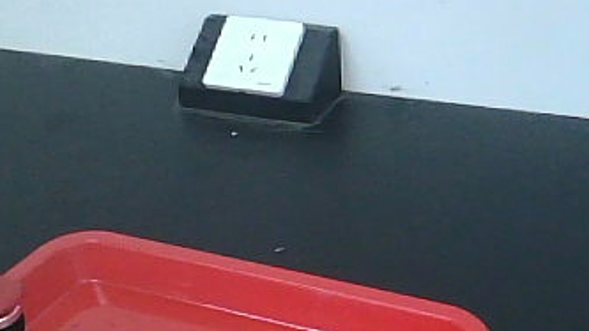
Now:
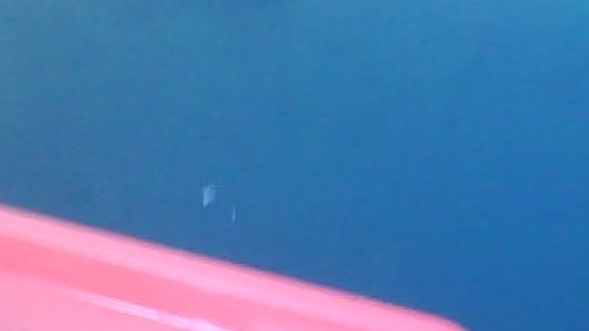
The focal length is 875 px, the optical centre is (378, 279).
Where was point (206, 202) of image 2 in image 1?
[277, 250]
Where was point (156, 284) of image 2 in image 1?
[236, 283]
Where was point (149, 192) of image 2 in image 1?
[234, 245]
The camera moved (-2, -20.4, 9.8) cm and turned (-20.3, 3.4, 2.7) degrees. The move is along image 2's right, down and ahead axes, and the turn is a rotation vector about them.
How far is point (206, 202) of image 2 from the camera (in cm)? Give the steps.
In image 1: (277, 250)
Lens distortion: small
With the camera's turn undone = (277, 250) rotated by (20.3, -3.4, -2.7) degrees = (204, -73)
Shift in y = -73 − 202 = -275 px
Pixels from centre = -73 − 279 = -352 px
Depth = (focal length × move down − pixels from centre × move ahead) ÷ shift = (875 × (-20.4) − (-352) × 9.8) ÷ (-275) = (-17850 − (-3449.6)) ÷ (-275) = -14400.4 ÷ (-275) = 52.4 cm
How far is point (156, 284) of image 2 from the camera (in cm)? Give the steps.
In image 1: (236, 283)
Lens distortion: small
With the camera's turn undone = (236, 283) rotated by (20.3, -3.4, -2.7) degrees = (163, -33)
Shift in y = -33 − 284 = -317 px
Pixels from centre = -33 − 279 = -312 px
Depth = (focal length × move down − pixels from centre × move ahead) ÷ shift = (875 × (-20.4) − (-312) × 9.8) ÷ (-317) = (-17850 − (-3057.6)) ÷ (-317) = -14792.4 ÷ (-317) = 46.7 cm
